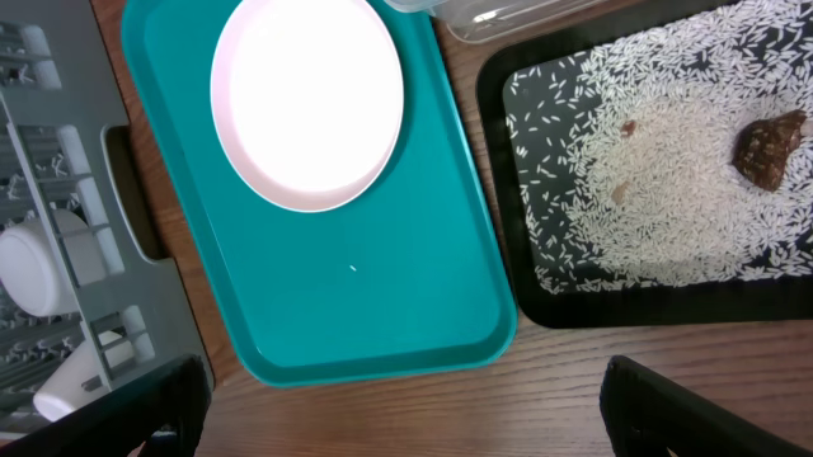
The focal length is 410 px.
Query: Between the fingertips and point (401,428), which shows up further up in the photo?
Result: In the photo, the fingertips appear further up.
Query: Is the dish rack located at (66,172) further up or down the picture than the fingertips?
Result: In the picture, the dish rack located at (66,172) appears further up.
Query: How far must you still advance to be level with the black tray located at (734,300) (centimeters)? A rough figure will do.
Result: About 15 cm.
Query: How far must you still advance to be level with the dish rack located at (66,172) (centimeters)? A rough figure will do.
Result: About 30 cm.
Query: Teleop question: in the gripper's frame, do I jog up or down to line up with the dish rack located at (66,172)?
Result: In gripper coordinates, pointing straight at the dish rack located at (66,172) requires the gripper to move down.
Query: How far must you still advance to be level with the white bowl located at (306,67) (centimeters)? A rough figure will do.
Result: About 30 cm.
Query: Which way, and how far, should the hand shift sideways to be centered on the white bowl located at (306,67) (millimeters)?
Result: Roughly 83 mm left for the white bowl located at (306,67).
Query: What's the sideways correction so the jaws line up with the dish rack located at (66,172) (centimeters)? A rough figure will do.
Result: 32 cm left or so.
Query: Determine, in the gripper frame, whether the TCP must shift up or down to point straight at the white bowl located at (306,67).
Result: For pointing at the white bowl located at (306,67), the required vertical shift in the end effector's frame is up.
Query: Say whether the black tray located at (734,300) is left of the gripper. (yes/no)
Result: No
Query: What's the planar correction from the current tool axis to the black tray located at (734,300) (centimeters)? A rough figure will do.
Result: The alignment correction needed for the black tray located at (734,300) in the gripper frame is 21 cm right and 8 cm down.
